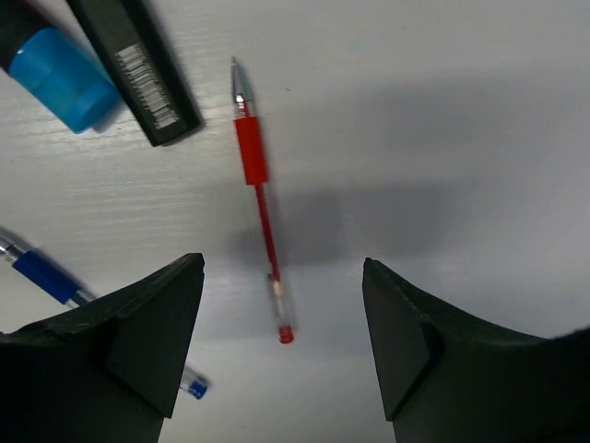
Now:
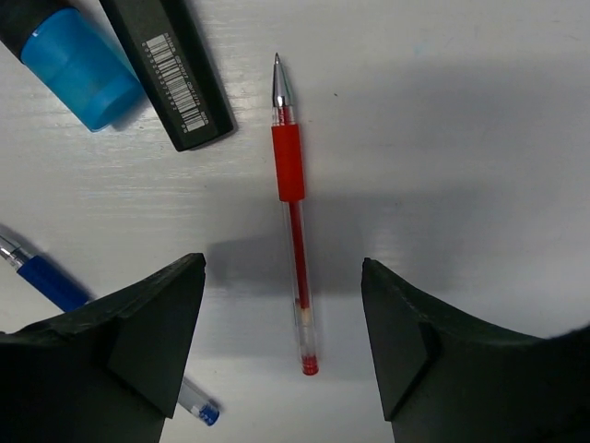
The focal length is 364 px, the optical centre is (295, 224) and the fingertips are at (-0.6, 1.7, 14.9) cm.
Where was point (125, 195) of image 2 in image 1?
[108, 190]
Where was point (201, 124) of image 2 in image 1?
[172, 121]
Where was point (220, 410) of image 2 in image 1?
[208, 384]
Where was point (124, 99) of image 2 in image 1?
[102, 103]
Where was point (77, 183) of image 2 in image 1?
[64, 182]
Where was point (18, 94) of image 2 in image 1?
[7, 105]
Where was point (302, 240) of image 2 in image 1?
[269, 218]
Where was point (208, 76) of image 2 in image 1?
[175, 79]
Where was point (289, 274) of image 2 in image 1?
[260, 252]
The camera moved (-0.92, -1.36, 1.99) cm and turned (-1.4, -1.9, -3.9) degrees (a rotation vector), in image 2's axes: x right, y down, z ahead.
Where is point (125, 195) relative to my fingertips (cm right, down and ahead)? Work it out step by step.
In image 1: (108, 190)
Lens distortion: small
With the camera's turn undone = (108, 190) rotated by (1.4, 1.9, 3.9) degrees = (125, 170)
Shift in y = 170 - 195 = -25 px
Pixels from centre = 170 - 224 = -54 px
Depth = (focal length · move down - pixels from centre · move ahead) / shift = (364 · (-1.36) - (-54) · 1.99) / (-25) = (-495.04 - (-107.46)) / (-25) = -387.58 / (-25) = 15.5 cm
Right of the camera = (x - centre x) · depth / focal length = (125 - 295) · 15.5 / 364 = -7.2 cm
Down from the camera = (y - centre y) · depth / focal length = (195 - 224) · 15.5 / 364 = -1.2 cm
Offset = (right, down, depth) - fingertips = (-7.2, -1.2, 15.5) - (-0.6, 1.7, 14.9) = (-6.6, -2.9, 0.6) cm
Between the fingers? no
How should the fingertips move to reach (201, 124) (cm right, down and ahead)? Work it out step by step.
In image 1: (172, 121)
Lens distortion: small
With the camera's turn undone = (172, 121) rotated by (1.4, 1.9, 3.9) degrees = (192, 105)
Shift in y = 105 - 124 = -19 px
Pixels from centre = 105 - 224 = -119 px
Depth = (focal length · move down - pixels from centre · move ahead) / shift = (364 · (-1.36) - (-119) · 1.99) / (-19) = (-495.04 - (-236.81)) / (-19) = -258.23 / (-19) = 13.6 cm
Right of the camera = (x - centre x) · depth / focal length = (201 - 295) · 13.6 / 364 = -3.5 cm
Down from the camera = (y - centre y) · depth / focal length = (124 - 224) · 13.6 / 364 = -3.7 cm
Offset = (right, down, depth) - fingertips = (-3.5, -3.7, 13.6) - (-0.6, 1.7, 14.9) = (-2.9, -5.4, -1.3) cm
Between the fingers? no
